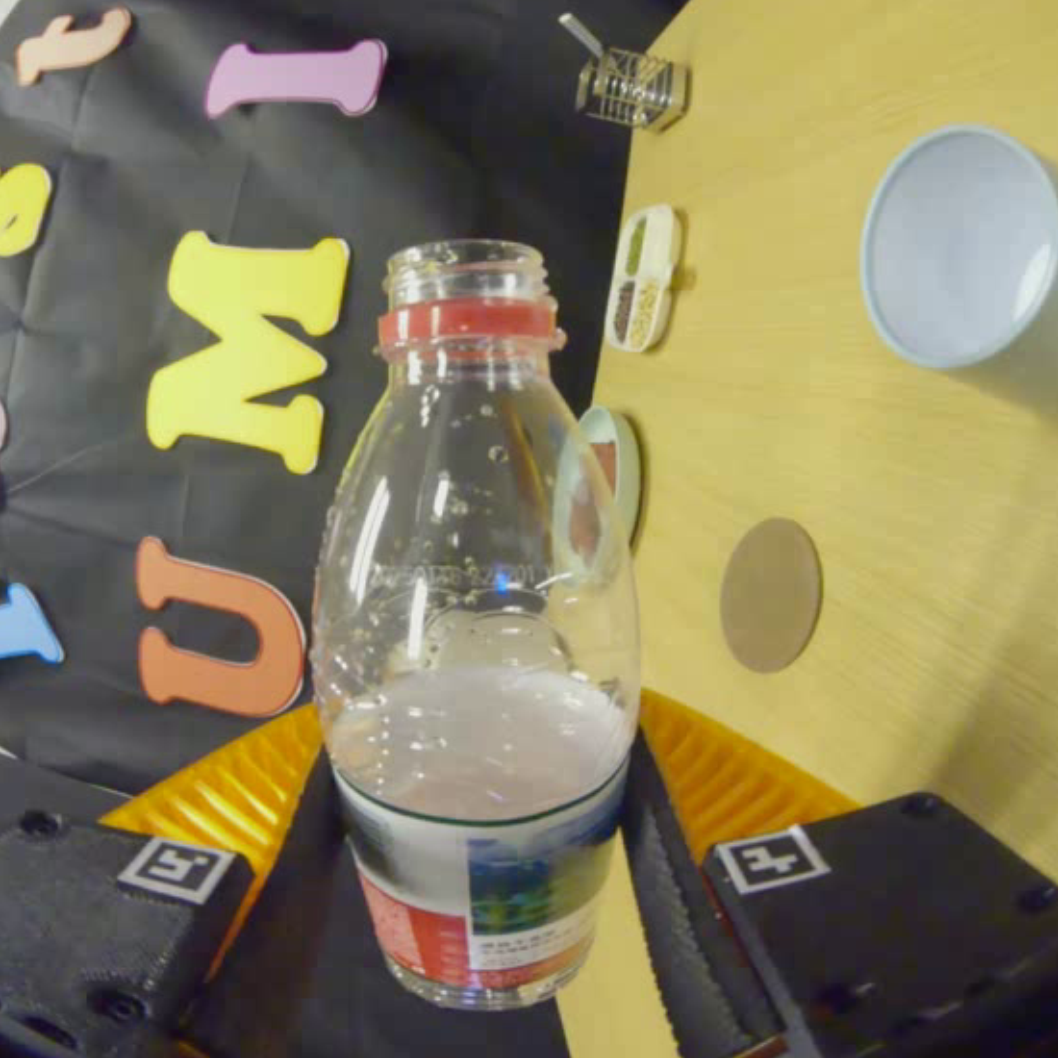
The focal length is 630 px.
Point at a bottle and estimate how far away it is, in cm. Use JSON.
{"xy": [478, 579], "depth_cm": 9.1}
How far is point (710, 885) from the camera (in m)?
0.062
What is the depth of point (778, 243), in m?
0.362
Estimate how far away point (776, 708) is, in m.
0.289
